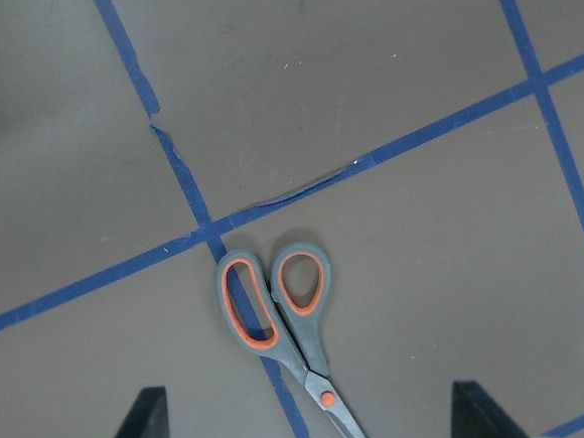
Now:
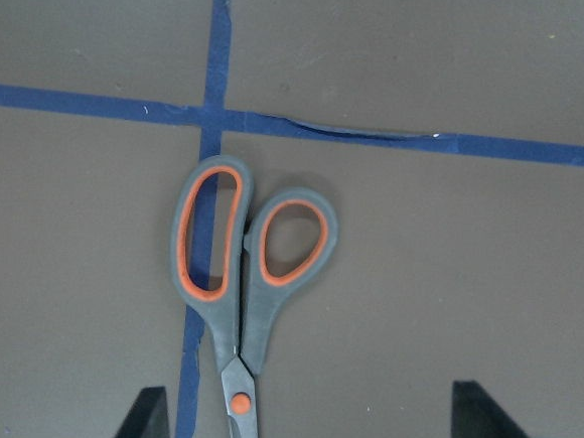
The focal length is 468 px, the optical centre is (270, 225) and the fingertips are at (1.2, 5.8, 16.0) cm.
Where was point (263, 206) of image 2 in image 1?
[272, 270]
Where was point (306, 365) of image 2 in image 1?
[356, 351]
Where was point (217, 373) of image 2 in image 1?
[302, 388]
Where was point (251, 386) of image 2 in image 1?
[328, 384]
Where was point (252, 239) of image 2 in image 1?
[276, 293]
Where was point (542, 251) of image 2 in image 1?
[468, 195]
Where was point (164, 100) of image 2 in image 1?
[173, 237]
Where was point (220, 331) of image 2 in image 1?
[289, 361]
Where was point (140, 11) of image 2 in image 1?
[128, 192]
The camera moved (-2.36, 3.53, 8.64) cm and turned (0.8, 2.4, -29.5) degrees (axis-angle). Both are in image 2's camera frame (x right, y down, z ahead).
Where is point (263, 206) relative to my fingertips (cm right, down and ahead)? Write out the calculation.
Same point in image 1: (272, 270)
Lens distortion: small
Corrected for the turn = (272, 270) rotated by (-0.8, -2.4, 29.5) degrees = (229, 267)
Shift in y = 267 - 206 = 61 px
Pixels from centre = 267 - 225 = 42 px
Depth = (focal length · move down - pixels from centre · move ahead) / shift = (468 · 3.53 - 42 · 8.64) / 61 = (1652.04 - 362.88) / 61 = 1289.16 / 61 = 21.1 cm
Right of the camera = (x - centre x) · depth / focal length = (263 - 270) · 21.1 / 468 = -0.3 cm
Down from the camera = (y - centre y) · depth / focal length = (206 - 225) · 21.1 / 468 = -0.9 cm
Offset = (right, down, depth) - fingertips = (-0.3, -0.9, 21.1) - (1.2, 5.8, 16.0) = (-1.5, -6.7, 5.1) cm
If I closed now, would that point be between the fingertips? no
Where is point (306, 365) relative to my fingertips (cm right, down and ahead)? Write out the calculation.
Same point in image 1: (356, 351)
Lens distortion: small
Corrected for the turn = (356, 351) rotated by (-0.8, -2.4, 29.5) degrees = (262, 378)
Shift in x = 262 - 306 = -44 px
Pixels from centre = 262 - 270 = -8 px
Depth = (focal length · move right - pixels from centre · move ahead) / shift = (468 · (-2.36) - (-8) · 8.64) / (-44) = (-1104.48 - (-69.12)) / (-44) = -1035.36 / (-44) = 23.5 cm
Right of the camera = (x - centre x) · depth / focal length = (306 - 270) · 23.5 / 468 = 1.8 cm
Down from the camera = (y - centre y) · depth / focal length = (365 - 225) · 23.5 / 468 = 7.0 cm
Offset = (right, down, depth) - fingertips = (1.8, 7.0, 23.5) - (1.2, 5.8, 16.0) = (0.6, 1.2, 7.5) cm
If I closed now, would that point be between the fingertips? no
